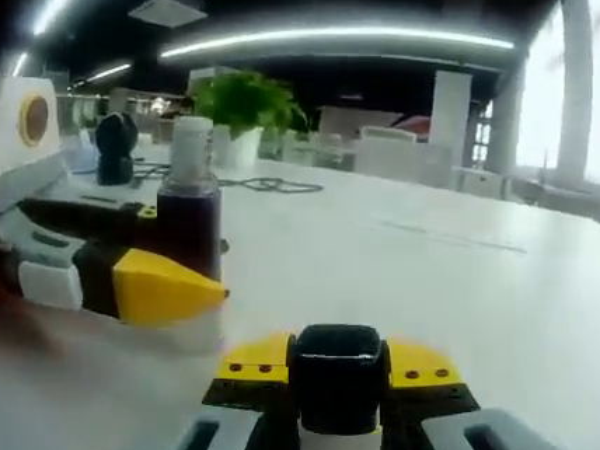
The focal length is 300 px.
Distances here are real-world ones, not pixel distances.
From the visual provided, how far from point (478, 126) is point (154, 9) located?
5.202 meters

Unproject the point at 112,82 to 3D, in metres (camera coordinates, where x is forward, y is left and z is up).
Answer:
(4.223, 3.614, 2.453)

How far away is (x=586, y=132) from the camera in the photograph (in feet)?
4.092

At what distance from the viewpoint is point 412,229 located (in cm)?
42.3

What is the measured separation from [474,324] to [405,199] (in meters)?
0.474

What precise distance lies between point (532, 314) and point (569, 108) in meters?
2.520

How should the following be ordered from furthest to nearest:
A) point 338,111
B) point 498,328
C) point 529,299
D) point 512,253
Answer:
point 338,111 → point 512,253 → point 529,299 → point 498,328

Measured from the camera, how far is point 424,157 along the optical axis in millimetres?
1271

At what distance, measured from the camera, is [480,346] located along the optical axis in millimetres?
164

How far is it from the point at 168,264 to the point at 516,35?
4.214 m

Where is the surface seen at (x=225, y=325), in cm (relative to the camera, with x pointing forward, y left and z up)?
(18.7, 5.2, -6.8)

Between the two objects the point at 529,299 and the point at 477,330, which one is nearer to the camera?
the point at 477,330

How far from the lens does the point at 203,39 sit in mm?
3896

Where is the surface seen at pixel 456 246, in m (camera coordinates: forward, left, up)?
(0.361, -0.209, -0.032)

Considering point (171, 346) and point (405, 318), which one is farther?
point (405, 318)

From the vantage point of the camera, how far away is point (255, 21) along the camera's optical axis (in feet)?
11.305

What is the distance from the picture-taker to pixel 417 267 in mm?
294

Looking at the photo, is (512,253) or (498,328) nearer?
(498,328)

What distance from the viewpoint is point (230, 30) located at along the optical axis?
12.196ft

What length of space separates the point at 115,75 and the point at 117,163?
5.552 meters

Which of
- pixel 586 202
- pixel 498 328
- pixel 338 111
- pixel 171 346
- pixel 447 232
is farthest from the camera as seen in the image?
pixel 338 111

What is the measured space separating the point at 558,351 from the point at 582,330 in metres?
0.052

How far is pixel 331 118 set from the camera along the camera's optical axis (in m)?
4.722
